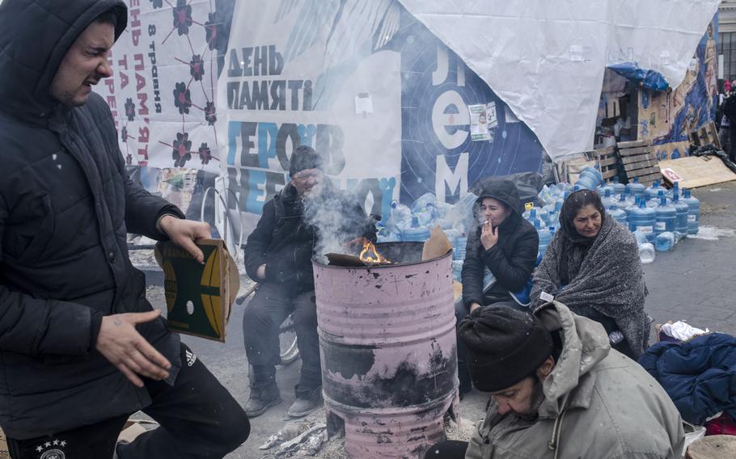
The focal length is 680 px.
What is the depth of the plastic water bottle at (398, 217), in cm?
750.6
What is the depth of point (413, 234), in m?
7.035
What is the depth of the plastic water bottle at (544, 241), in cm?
704.7
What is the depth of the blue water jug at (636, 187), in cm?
977.3
